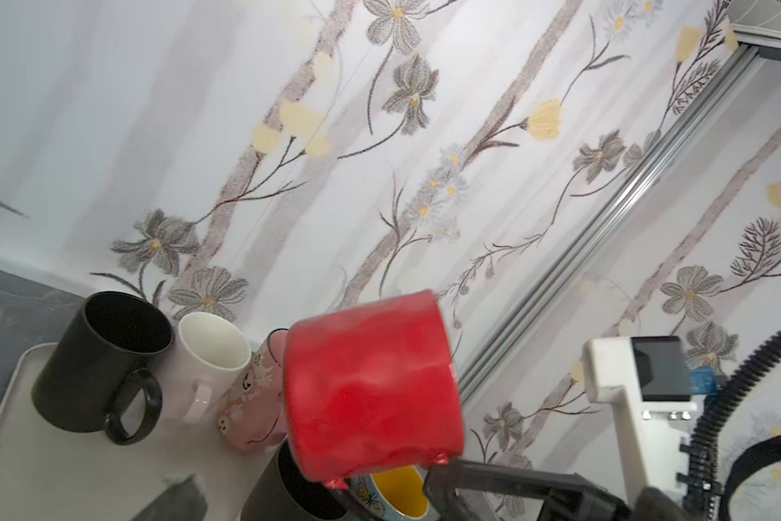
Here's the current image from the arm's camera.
- closer to camera: the red mug at pixel (373,398) or the tray at pixel (56,489)?
- the red mug
- Does the red mug at pixel (373,398) stretch wider than 17 cm? (yes/no)
- no
